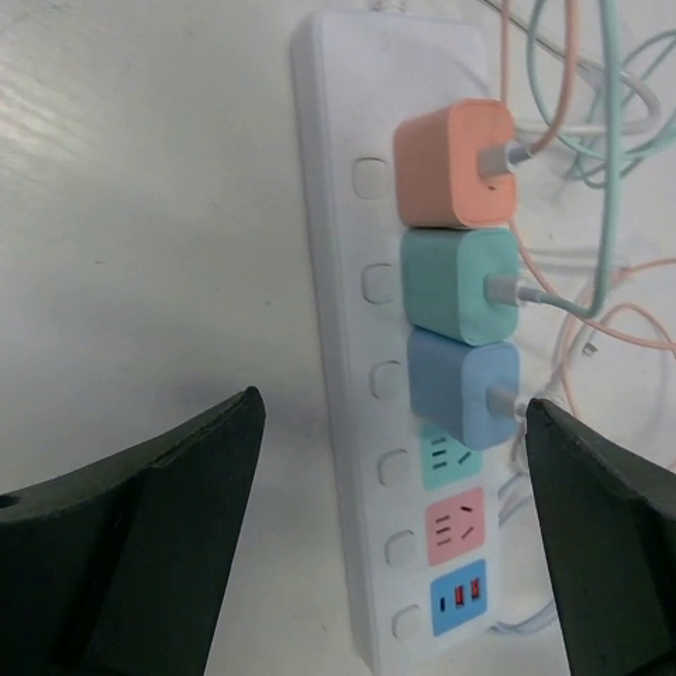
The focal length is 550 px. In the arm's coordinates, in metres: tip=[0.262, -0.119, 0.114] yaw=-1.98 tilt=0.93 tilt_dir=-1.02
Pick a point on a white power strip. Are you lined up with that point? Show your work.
White power strip: pixel (371, 71)
Spot straight below the gripper: (249, 348)
Offset right in the picture: about 0.038 m
Offset up in the picture: about 0.109 m
Picture right, in the arm's axes = (cos(yaw), sin(yaw)) = (cos(-1.98), sin(-1.98)) = (-0.398, -0.917)
Picture up, in the arm's axes = (-sin(yaw), cos(yaw)) = (0.917, -0.398)
Move = offset right * picture right + offset up * picture up = 0.038 * (-0.398, -0.917) + 0.109 * (0.917, -0.398) = (0.085, -0.078) m
New position = tip + move = (0.262, -0.119) + (0.085, -0.078) = (0.347, -0.197) m
Length of the move = sqrt(0.085^2 + (-0.078)^2) = 0.115 m
Lined up (within 0.02 m)? 0.115 >= 0.02, so no
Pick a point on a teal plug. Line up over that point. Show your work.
Teal plug: pixel (447, 264)
Spot straight below the gripper: (249, 348)
Offset right in the picture: about 0.049 m
Offset up in the picture: about 0.037 m
Picture right, in the arm's axes = (cos(yaw), sin(yaw)) = (cos(-1.98), sin(-1.98)) = (-0.398, -0.917)
Picture up, in the arm's axes = (-sin(yaw), cos(yaw)) = (0.917, -0.398)
Move = offset right * picture right + offset up * picture up = 0.049 * (-0.398, -0.917) + 0.037 * (0.917, -0.398) = (0.014, -0.060) m
New position = tip + move = (0.262, -0.119) + (0.014, -0.060) = (0.276, -0.179) m
Length of the move = sqrt(0.014^2 + (-0.060)^2) = 0.062 m
Lined up already (within 0.02 m)? 0.062 >= 0.02, so no
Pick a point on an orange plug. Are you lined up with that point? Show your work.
Orange plug: pixel (442, 190)
Spot straight below the gripper: (249, 348)
Offset right in the picture: about 0.045 m
Offset up in the picture: about 0.063 m
Picture right, in the arm's axes = (cos(yaw), sin(yaw)) = (cos(-1.98), sin(-1.98)) = (-0.398, -0.917)
Picture up, in the arm's axes = (-sin(yaw), cos(yaw)) = (0.917, -0.398)
Move = offset right * picture right + offset up * picture up = 0.045 * (-0.398, -0.917) + 0.063 * (0.917, -0.398) = (0.040, -0.066) m
New position = tip + move = (0.262, -0.119) + (0.040, -0.066) = (0.302, -0.185) m
Length of the move = sqrt(0.040^2 + (-0.066)^2) = 0.077 m
Lined up (within 0.02 m)? 0.077 >= 0.02, so no
